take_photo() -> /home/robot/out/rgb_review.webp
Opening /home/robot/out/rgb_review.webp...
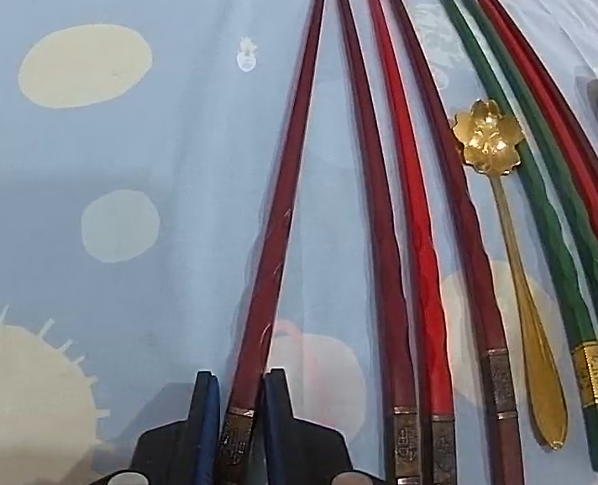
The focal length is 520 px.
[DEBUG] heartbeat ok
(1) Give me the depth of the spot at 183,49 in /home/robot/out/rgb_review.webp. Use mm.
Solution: approximately 187 millimetres
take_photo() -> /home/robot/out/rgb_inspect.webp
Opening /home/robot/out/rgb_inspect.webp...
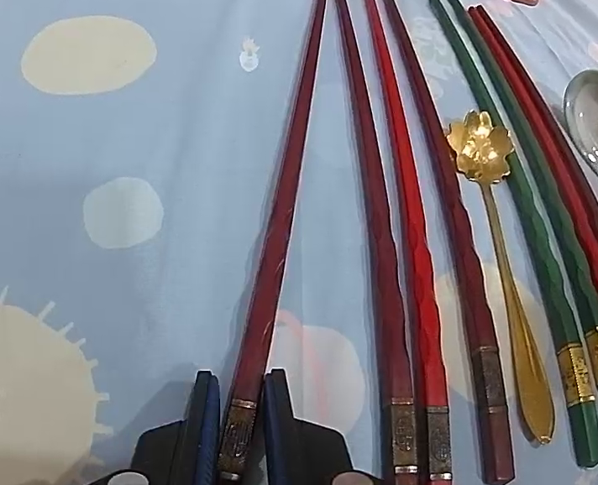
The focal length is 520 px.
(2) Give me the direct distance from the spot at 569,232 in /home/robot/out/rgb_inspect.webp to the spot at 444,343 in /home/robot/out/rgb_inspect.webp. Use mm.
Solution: approximately 75 millimetres
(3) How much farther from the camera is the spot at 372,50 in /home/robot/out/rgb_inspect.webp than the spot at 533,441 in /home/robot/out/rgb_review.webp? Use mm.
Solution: 84 millimetres
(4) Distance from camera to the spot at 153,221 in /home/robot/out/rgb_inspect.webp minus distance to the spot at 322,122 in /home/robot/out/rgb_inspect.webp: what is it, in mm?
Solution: approximately -36 millimetres
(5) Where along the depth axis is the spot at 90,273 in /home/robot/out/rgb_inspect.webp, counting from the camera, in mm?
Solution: approximately 132 millimetres
